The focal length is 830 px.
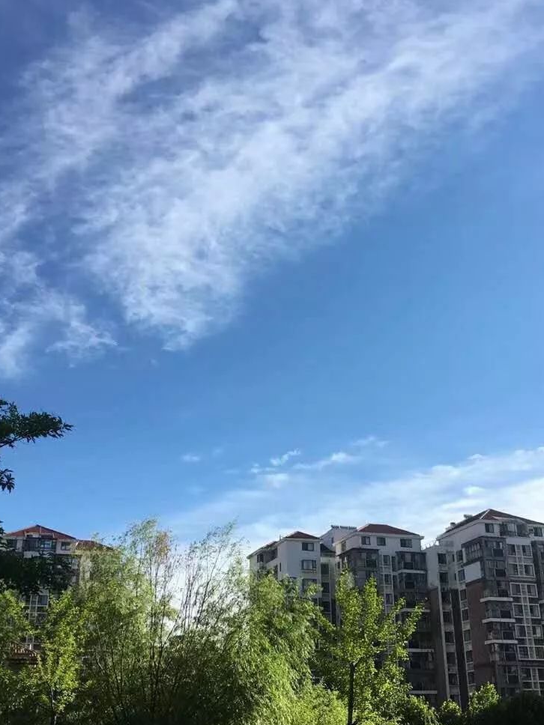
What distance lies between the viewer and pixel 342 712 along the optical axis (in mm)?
18916

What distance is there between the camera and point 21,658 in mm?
21047

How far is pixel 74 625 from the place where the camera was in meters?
17.3

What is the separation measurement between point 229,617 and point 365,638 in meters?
3.65

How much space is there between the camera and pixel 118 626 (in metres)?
18.6

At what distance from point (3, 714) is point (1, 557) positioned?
729 centimetres

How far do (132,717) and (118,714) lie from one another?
443 mm

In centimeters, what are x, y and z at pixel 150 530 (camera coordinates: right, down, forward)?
(-297, 415, 2052)

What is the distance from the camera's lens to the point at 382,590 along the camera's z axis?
2716 inches

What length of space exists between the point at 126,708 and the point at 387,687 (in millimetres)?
5729

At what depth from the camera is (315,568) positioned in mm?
70812

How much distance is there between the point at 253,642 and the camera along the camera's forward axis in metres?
18.7

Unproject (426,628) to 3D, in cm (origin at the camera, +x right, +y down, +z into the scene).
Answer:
(1319, 2270, 7012)

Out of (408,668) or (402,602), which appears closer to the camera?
(402,602)

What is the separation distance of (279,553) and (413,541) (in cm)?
1186

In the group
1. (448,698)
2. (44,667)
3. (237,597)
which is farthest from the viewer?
(448,698)

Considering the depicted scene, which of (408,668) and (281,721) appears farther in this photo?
(408,668)

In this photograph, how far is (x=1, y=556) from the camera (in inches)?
454

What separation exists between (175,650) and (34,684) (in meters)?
3.23

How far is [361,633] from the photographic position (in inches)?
674

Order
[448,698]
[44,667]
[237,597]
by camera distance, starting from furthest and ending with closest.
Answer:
[448,698]
[237,597]
[44,667]

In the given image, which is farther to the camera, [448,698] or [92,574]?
[448,698]

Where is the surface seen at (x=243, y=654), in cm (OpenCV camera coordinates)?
(-61, 646, 1833)
